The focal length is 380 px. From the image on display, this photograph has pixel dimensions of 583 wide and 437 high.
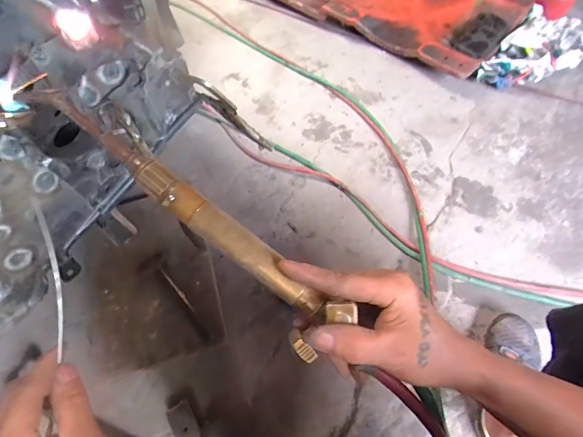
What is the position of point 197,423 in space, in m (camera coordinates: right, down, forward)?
(-0.179, 0.388, 0.729)

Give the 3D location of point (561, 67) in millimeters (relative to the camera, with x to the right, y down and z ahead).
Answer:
(848, -474, 1206)

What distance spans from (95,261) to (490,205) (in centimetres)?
100.3

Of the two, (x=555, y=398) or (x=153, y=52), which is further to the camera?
(x=153, y=52)

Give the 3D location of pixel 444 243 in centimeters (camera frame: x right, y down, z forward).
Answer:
(37.8, 6.0, 94.8)

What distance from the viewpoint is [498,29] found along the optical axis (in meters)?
1.19

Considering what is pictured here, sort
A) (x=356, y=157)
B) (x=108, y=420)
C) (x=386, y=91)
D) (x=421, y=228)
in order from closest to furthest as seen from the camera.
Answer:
(x=108, y=420) → (x=421, y=228) → (x=356, y=157) → (x=386, y=91)

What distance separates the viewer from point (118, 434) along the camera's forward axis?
749mm

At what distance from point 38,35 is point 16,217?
0.765 feet

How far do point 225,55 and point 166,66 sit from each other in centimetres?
93.0

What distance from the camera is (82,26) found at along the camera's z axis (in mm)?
367

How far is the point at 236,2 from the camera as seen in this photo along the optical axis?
1.50 metres

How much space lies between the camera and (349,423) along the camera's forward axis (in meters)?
0.78

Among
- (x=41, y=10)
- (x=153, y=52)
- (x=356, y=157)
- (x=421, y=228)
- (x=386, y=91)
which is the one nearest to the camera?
(x=41, y=10)

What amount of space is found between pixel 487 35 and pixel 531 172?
458 millimetres

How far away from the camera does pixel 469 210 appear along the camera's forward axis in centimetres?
100.9

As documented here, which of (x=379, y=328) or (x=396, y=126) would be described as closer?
(x=379, y=328)

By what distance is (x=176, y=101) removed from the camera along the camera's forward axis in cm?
58.2

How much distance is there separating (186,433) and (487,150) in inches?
40.06

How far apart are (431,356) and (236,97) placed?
1.09 metres

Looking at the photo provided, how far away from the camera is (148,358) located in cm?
79.7

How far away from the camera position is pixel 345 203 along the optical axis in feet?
3.35

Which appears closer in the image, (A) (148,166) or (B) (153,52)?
(A) (148,166)
